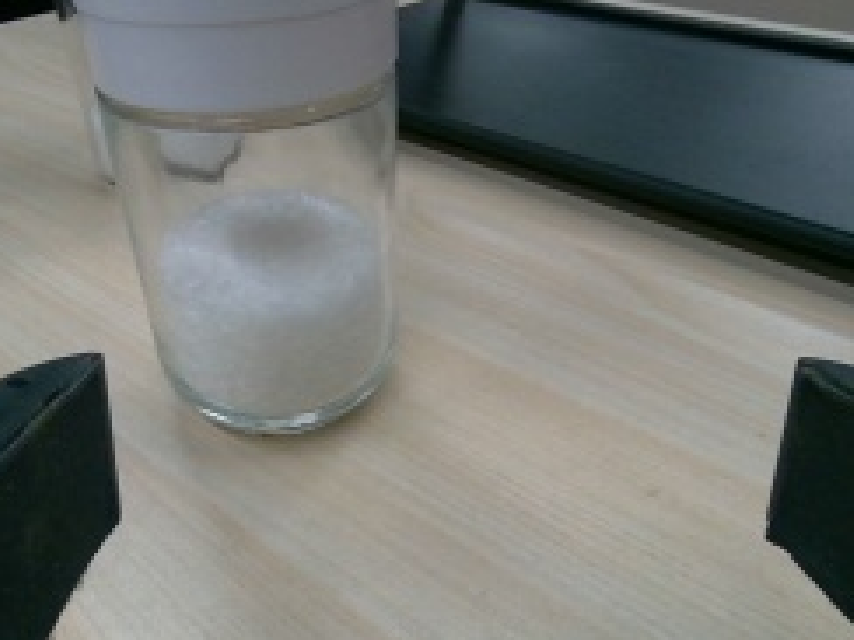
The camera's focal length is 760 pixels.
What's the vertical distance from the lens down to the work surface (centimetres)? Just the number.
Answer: 13.0
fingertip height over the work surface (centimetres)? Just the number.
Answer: 5.7
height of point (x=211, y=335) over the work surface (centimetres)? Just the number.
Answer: 3.3
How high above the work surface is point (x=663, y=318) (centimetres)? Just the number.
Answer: 0.0
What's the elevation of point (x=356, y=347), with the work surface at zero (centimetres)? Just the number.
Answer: 2.4
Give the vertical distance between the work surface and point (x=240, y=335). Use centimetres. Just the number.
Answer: 3.4
